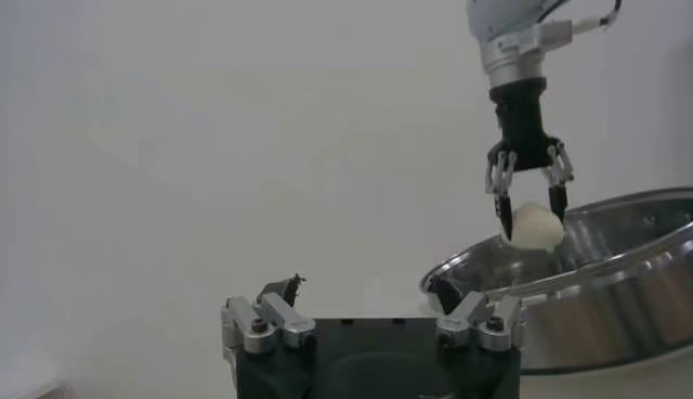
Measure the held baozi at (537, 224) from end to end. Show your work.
Physical size ~ 5.5 cm
Opposite edges: (535, 250), (540, 204)
Size in the image = sqrt((540 - 535)**2 + (250 - 204)**2) = 46 px
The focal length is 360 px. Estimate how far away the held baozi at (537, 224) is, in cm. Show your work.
Distance = focal length * physical size / size in the image = 360 * 5.5 / 46 = 43.0 cm
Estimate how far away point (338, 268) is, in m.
0.68
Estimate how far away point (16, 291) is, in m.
0.62
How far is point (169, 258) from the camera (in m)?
0.65
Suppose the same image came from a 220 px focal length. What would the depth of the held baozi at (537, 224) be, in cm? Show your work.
Distance = focal length * physical size / size in the image = 220 * 5.5 / 46 = 26.3 cm
